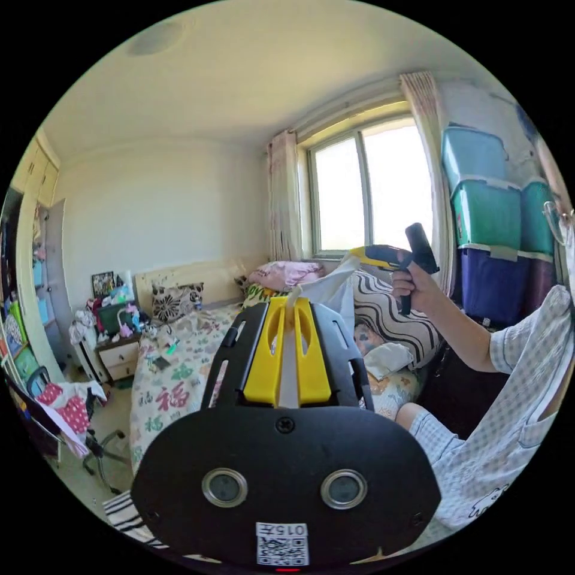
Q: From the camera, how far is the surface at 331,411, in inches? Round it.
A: Somewhere near 2 inches.
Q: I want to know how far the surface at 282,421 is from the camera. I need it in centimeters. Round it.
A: It's about 5 centimeters away.
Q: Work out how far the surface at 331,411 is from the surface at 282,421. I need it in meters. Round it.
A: Approximately 0.02 meters.
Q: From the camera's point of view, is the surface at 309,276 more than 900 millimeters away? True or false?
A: true
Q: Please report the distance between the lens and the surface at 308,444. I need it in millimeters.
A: Roughly 40 millimeters.
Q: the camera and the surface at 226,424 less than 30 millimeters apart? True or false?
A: false
